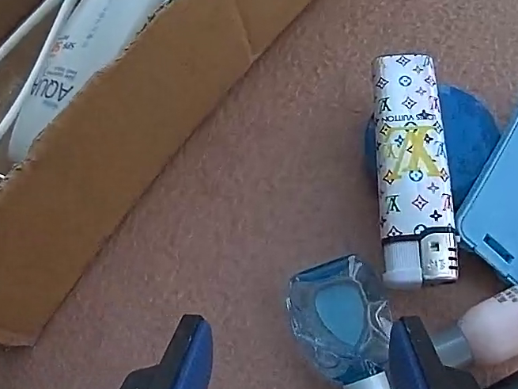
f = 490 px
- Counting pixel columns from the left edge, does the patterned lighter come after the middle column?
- Yes
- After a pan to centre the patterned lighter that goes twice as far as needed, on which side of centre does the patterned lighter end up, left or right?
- Left
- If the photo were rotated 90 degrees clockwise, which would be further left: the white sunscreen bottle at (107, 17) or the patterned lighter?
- The patterned lighter
